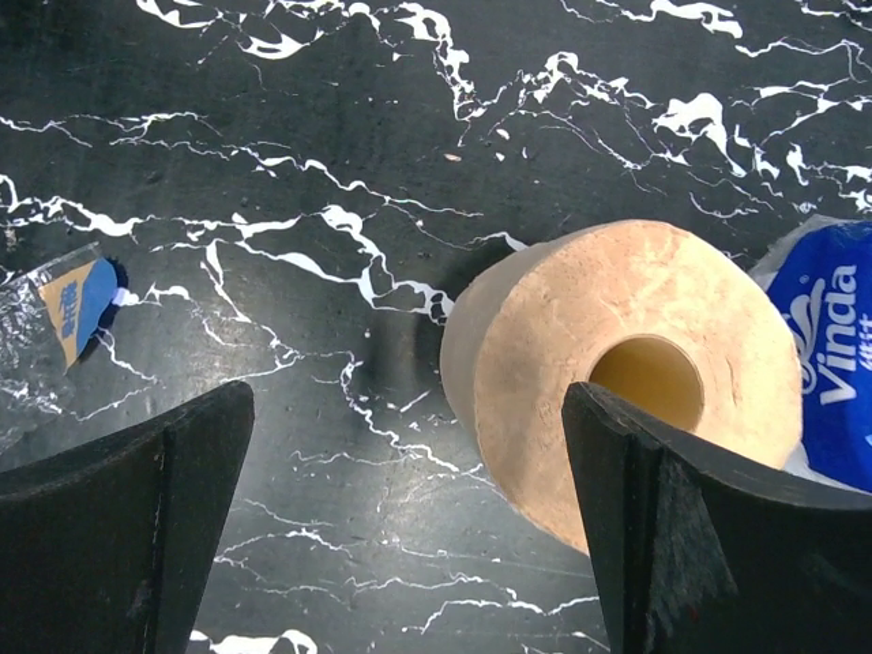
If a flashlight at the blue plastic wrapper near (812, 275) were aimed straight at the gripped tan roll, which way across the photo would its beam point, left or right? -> Left
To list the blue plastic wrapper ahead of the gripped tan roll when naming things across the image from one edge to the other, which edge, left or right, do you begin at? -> Right
